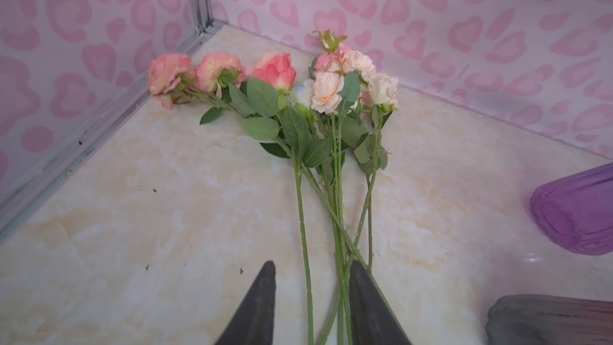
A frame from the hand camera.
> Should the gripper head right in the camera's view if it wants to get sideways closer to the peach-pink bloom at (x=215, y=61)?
no
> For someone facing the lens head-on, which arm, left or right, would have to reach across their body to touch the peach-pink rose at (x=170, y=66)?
left
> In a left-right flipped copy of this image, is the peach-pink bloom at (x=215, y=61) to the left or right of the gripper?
right
